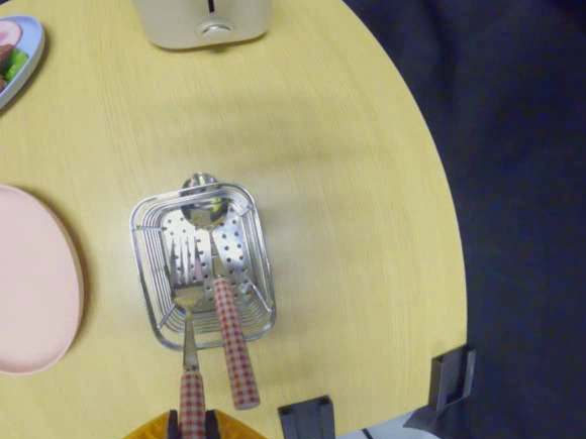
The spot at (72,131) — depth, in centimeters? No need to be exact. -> Approx. 26 cm.
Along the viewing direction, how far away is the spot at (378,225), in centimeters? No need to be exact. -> Approx. 31 cm.
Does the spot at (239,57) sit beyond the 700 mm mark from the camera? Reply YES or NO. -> NO.
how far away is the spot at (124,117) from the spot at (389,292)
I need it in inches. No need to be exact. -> Approx. 13 in.
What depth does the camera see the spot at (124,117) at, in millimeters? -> Approx. 269 mm.
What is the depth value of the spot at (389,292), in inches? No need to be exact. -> Approx. 12 in.
